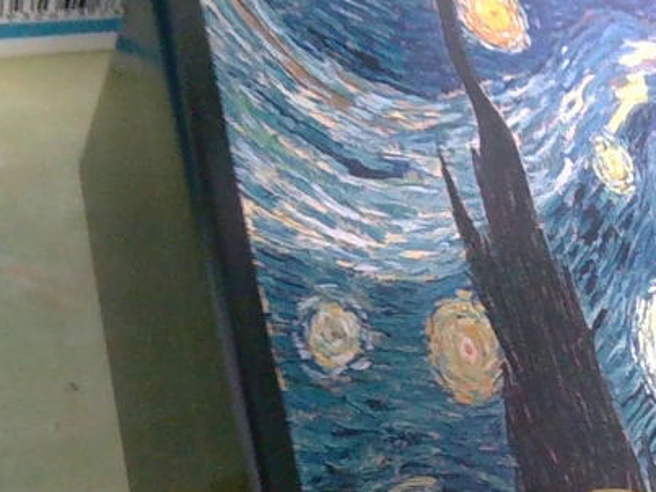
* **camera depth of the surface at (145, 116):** 95 mm.
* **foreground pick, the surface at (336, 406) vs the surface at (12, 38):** The surface at (336, 406).
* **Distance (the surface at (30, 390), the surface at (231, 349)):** 87 mm.
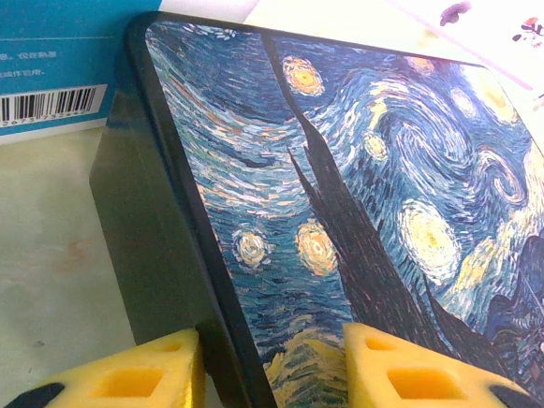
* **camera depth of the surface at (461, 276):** 130 mm.
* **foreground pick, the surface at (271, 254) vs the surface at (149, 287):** The surface at (271, 254).
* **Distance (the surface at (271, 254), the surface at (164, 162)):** 35 mm.
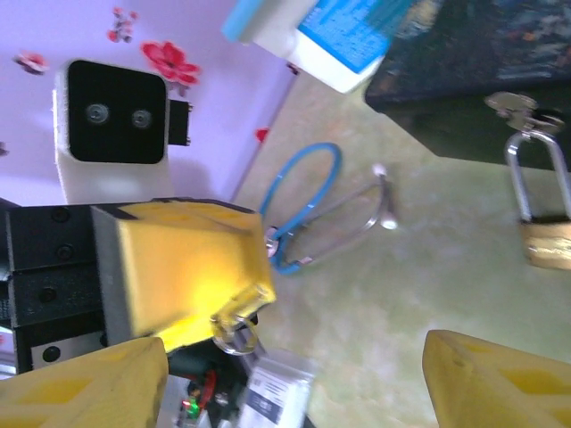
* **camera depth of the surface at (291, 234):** 435 mm.
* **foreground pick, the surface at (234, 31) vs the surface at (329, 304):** The surface at (329, 304).
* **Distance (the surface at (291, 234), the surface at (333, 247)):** 92 mm.
